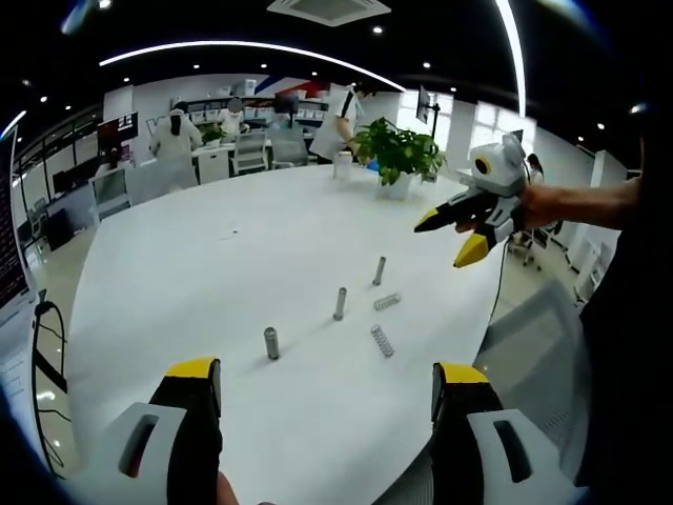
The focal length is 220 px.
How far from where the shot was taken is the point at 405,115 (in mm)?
4934

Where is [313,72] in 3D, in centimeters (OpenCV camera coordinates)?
(-50.3, -550.3, 466.8)

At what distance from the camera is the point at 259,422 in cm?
19.4

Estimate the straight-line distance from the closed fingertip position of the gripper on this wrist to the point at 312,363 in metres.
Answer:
0.174

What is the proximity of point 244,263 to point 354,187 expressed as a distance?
694 millimetres

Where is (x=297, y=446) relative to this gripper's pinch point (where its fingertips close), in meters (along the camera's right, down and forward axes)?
(-0.040, 0.139, 0.061)

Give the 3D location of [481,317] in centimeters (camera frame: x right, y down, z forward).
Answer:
(29.4, 10.7, 35.6)

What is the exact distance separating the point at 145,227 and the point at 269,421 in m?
0.698

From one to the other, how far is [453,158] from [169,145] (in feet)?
18.898

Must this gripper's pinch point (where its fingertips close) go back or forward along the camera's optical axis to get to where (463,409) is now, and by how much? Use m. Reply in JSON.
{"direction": "back", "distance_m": 0.056}

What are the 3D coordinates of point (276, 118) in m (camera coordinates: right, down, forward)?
(-1.392, -3.631, 4.635)

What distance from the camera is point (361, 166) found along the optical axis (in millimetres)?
1463

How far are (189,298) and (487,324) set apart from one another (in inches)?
21.84

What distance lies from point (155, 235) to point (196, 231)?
148mm

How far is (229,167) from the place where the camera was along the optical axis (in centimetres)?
263.3

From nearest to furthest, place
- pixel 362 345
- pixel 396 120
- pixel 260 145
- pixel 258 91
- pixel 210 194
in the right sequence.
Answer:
1. pixel 362 345
2. pixel 210 194
3. pixel 260 145
4. pixel 258 91
5. pixel 396 120

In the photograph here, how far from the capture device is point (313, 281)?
40.8cm

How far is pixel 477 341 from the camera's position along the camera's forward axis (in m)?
0.307

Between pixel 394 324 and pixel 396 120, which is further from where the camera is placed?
pixel 396 120

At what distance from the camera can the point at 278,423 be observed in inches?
7.75

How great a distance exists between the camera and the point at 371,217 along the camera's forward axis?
693mm

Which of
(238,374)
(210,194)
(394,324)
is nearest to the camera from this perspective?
(238,374)

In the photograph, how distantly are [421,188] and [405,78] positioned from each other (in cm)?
570.8

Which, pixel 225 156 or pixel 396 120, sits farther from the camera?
pixel 396 120

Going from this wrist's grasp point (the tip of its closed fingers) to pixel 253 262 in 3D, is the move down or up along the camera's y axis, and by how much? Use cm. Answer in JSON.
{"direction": "up", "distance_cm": 5.9}

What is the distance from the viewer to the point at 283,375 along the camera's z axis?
0.252 m

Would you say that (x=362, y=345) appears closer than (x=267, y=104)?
Yes
